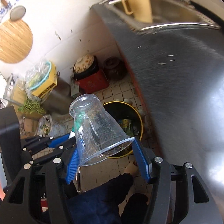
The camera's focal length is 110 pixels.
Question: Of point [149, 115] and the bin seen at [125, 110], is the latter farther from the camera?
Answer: yes

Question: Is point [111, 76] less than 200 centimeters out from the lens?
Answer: yes

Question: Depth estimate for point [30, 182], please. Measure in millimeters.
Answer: 44 millimeters

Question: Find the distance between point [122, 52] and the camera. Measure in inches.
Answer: 8.1 inches

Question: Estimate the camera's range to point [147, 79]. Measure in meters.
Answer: 0.169 meters

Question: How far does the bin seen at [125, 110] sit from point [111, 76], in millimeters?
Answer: 590 millimeters

